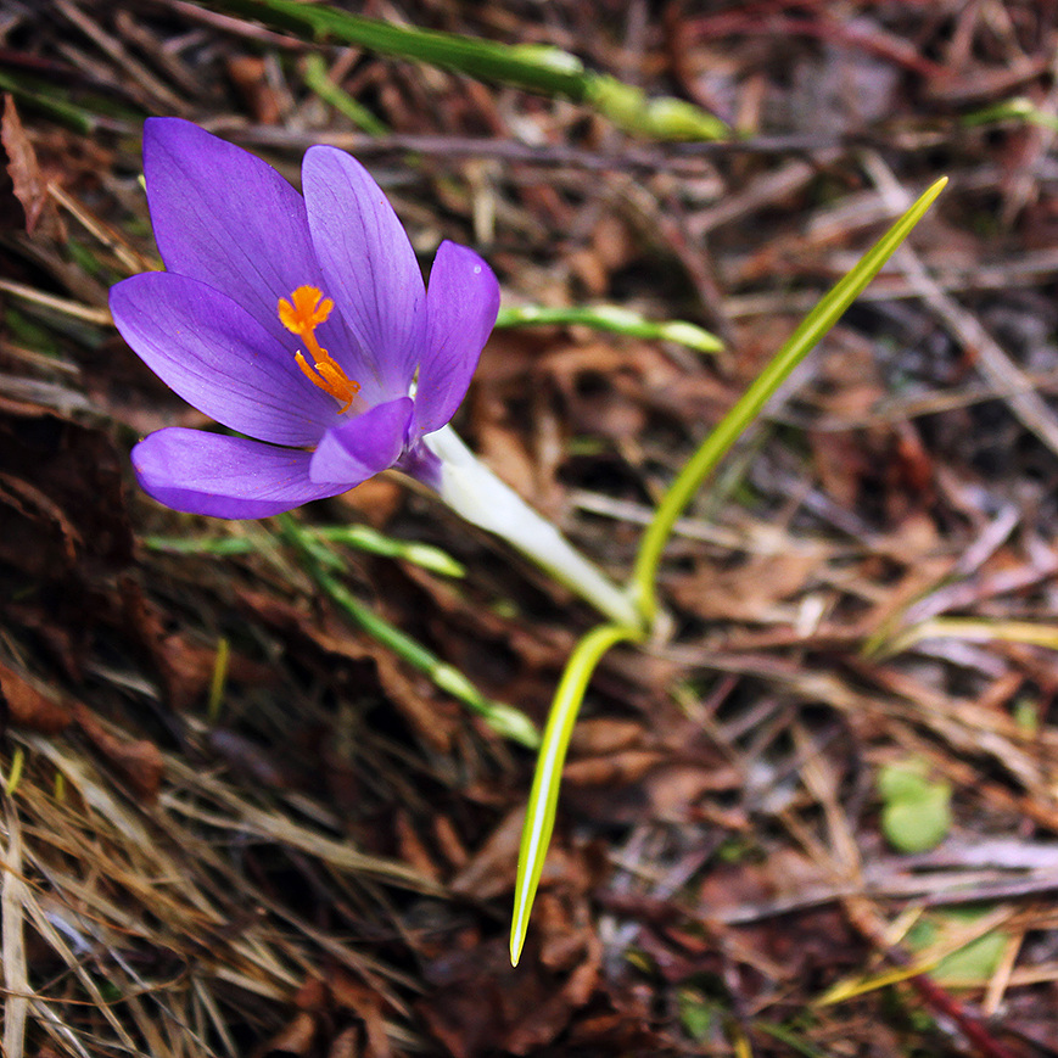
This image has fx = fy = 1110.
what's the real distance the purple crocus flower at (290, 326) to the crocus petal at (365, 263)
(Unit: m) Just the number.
0.012
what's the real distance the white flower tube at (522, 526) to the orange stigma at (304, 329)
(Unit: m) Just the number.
0.041
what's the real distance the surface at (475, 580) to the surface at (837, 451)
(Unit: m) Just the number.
0.073
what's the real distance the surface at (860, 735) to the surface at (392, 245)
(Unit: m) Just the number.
0.111
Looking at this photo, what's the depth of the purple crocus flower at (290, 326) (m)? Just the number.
0.118
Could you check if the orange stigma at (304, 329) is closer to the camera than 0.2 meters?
Yes.
